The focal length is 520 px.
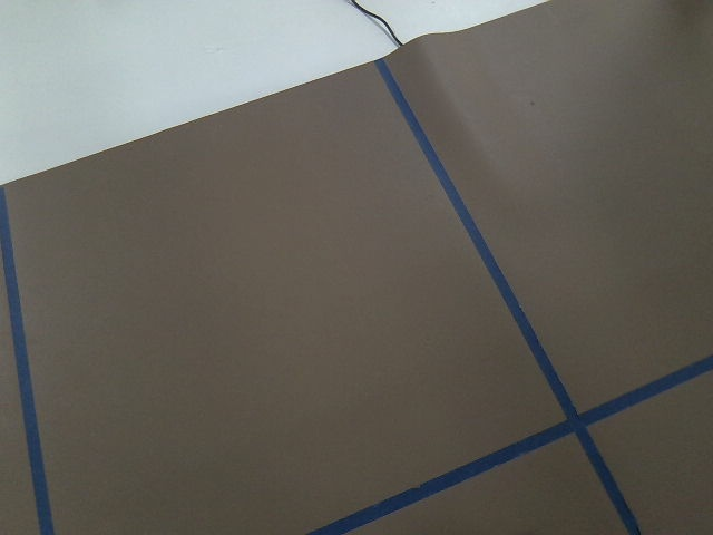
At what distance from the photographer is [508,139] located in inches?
19.77

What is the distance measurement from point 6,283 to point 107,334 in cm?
11.2

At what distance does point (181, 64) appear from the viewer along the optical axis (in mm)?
687

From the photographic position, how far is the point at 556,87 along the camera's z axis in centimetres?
52.4

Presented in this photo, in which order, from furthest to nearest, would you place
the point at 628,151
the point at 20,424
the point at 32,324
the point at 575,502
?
1. the point at 628,151
2. the point at 32,324
3. the point at 20,424
4. the point at 575,502

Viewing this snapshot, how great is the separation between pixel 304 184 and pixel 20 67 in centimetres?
49.4

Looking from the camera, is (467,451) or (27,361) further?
(27,361)

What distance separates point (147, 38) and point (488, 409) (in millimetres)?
652

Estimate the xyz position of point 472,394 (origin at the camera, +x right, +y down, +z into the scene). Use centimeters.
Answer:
(9.2, 9.8, 41.2)

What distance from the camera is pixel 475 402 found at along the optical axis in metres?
0.409

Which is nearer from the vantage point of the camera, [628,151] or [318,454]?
[318,454]

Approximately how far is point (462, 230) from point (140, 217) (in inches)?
11.71

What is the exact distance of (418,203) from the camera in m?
0.479

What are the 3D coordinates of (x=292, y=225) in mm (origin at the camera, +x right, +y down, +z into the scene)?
(-59, -41, 475)

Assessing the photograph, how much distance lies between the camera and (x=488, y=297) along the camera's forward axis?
44.2 cm

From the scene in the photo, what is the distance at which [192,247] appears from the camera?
46.9 centimetres

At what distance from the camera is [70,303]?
1.486ft

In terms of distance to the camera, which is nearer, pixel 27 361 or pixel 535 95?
pixel 27 361

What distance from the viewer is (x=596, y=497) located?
38.0 centimetres

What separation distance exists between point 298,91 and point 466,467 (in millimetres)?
388

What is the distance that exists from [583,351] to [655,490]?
11.1 cm

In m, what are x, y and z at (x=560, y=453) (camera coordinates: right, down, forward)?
(0.155, 0.138, 0.393)

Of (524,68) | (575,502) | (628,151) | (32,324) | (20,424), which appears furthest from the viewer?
(524,68)
